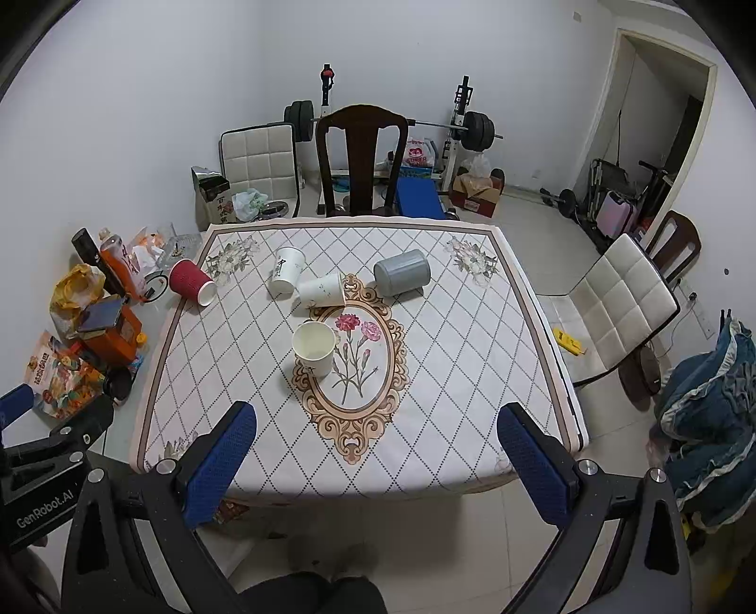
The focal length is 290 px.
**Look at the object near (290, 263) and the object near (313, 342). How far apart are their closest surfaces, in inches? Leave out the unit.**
6.0

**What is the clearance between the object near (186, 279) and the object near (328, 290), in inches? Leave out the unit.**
8.4

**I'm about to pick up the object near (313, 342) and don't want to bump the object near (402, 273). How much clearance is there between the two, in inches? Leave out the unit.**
6.7

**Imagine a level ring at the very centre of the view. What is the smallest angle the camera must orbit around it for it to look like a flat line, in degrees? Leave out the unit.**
51

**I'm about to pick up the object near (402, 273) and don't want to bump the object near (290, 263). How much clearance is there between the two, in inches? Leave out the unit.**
6.3

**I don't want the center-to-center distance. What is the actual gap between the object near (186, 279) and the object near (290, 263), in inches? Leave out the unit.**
5.5

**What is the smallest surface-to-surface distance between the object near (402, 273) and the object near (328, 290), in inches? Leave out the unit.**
3.1

